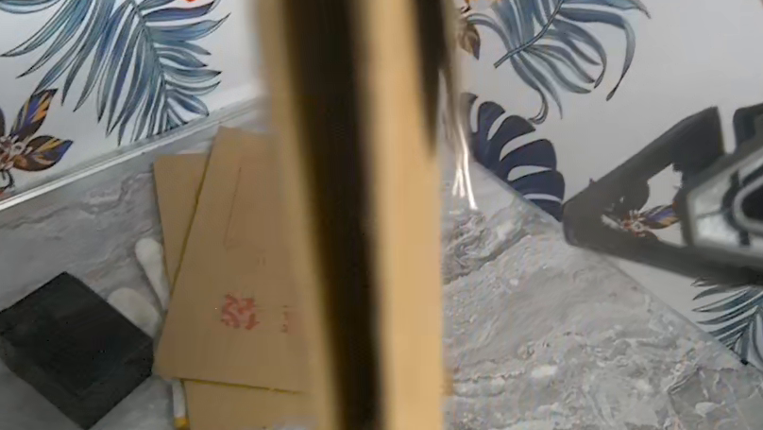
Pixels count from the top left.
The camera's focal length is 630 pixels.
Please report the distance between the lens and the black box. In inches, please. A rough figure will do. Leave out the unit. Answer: 19
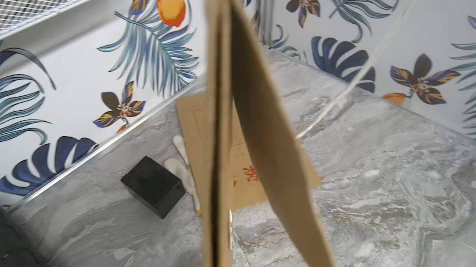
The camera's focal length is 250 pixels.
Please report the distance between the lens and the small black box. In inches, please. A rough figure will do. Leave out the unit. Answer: 18
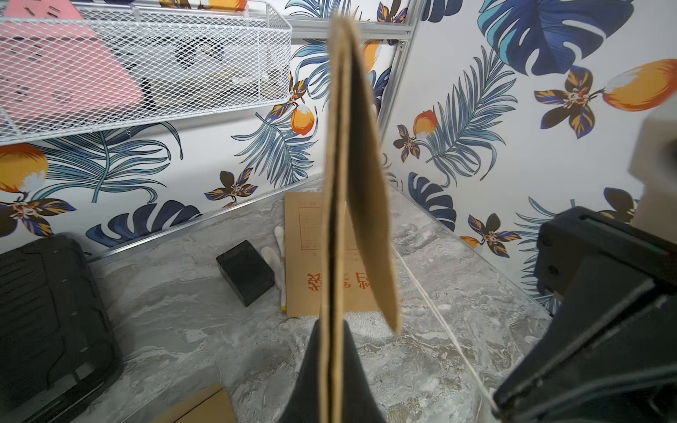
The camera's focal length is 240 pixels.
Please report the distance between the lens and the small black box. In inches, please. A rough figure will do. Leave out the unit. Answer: 18
